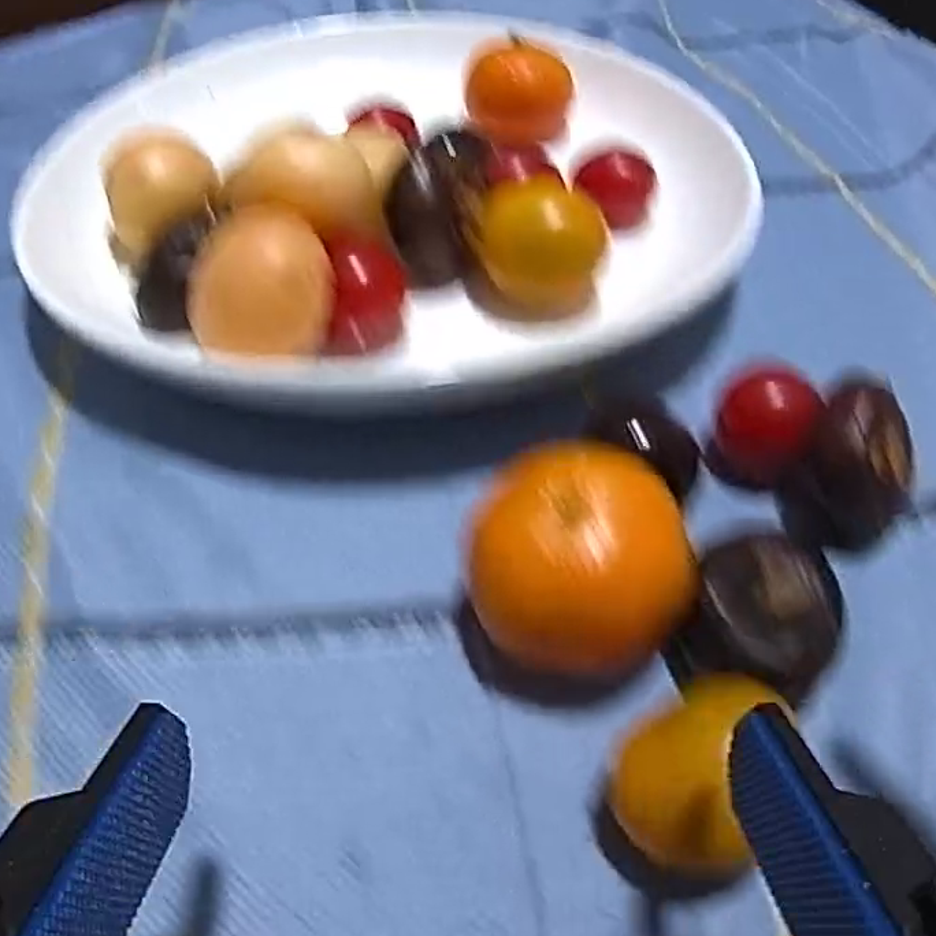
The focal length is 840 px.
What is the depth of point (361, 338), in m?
0.23
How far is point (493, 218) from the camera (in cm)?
23.1
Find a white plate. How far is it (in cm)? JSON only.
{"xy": [314, 71], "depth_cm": 34.2}
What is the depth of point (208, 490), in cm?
21.4
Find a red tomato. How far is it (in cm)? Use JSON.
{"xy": [769, 411], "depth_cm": 20.4}
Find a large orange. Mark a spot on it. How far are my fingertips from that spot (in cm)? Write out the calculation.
Where the fingertips would meet: at (455, 720), depth ≈ 13.1 cm
Large orange: at (579, 546), depth ≈ 15.8 cm
Forward = object depth - fingertip depth = 15.8 - 13.1 = 2.7 cm
Right of the fingertips ≈ 2.4 cm
Down from the fingertips ≈ -2.6 cm
Total distance = √(forward² + right² + down²) = √(2.7² + 2.4² + (-2.6)²) = 4.5 cm
